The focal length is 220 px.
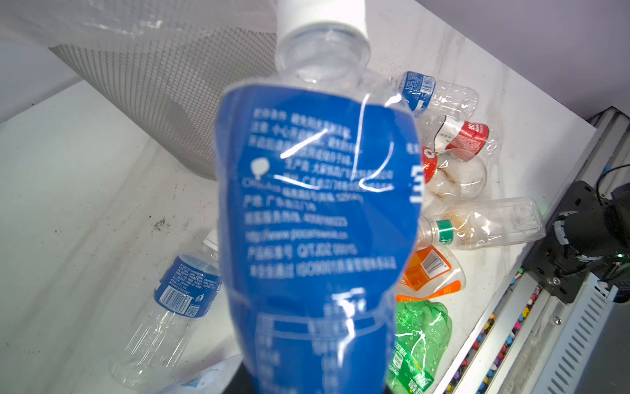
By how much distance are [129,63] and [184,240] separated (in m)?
0.230

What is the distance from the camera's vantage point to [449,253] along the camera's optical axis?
0.267 metres

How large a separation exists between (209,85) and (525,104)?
22.91 inches

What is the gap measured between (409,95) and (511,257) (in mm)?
286

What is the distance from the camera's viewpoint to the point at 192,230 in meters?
0.323

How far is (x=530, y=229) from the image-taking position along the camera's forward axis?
0.291 metres

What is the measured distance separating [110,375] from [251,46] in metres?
0.375

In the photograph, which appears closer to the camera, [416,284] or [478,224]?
[416,284]

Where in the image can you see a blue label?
[317,222]

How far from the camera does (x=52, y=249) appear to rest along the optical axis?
30.5 centimetres

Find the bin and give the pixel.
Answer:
(153, 102)

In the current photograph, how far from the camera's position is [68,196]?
1.082ft

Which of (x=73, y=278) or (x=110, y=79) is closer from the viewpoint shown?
(x=110, y=79)

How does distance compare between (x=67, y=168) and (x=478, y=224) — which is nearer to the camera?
(x=478, y=224)

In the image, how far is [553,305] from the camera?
320mm

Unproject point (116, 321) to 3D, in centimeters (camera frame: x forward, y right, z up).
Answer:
(28.2, -24.5, -15.2)

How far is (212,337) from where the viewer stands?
281 mm

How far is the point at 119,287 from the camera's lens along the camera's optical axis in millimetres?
294

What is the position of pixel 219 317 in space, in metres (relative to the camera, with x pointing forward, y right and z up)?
(0.289, -0.118, -0.150)
